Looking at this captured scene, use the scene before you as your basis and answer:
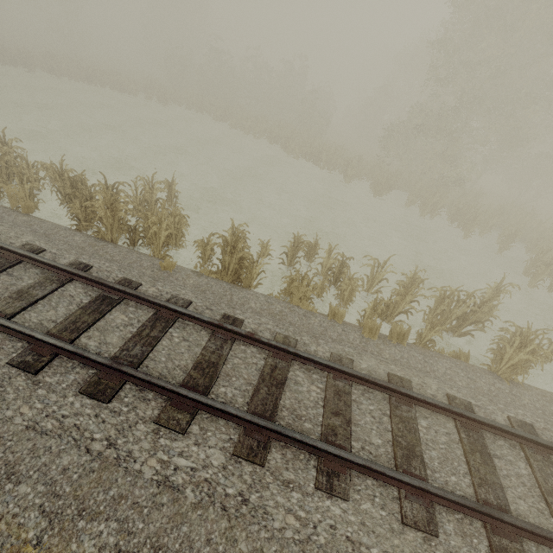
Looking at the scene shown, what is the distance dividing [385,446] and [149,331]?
457 cm

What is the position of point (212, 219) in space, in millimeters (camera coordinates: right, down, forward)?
(-2763, -2500, 12031)

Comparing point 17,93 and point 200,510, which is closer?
point 200,510

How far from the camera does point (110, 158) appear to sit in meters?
15.3

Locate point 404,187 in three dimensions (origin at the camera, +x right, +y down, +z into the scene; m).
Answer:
(10.16, -7.08, 21.89)

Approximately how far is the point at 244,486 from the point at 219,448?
1.88ft

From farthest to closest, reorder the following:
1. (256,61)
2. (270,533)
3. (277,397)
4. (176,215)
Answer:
(256,61) → (176,215) → (277,397) → (270,533)

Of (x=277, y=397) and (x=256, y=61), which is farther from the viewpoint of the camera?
(x=256, y=61)

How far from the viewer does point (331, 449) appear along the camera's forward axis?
13.3 feet

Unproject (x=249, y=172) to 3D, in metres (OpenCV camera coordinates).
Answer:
(-1.82, -6.97, 18.50)

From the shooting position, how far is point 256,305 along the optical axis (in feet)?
22.1

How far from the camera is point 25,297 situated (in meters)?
5.18

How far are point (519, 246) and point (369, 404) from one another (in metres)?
18.8

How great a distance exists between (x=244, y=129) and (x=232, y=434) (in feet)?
90.0

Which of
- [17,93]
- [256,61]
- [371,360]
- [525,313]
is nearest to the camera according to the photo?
[371,360]

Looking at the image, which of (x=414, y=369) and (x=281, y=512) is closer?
(x=281, y=512)

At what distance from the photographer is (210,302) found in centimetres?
626

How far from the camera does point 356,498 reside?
3.81 m

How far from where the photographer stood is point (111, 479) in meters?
3.53

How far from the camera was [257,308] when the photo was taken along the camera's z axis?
668 centimetres

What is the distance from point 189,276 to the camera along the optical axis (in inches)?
280

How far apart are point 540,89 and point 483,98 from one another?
15.5 ft
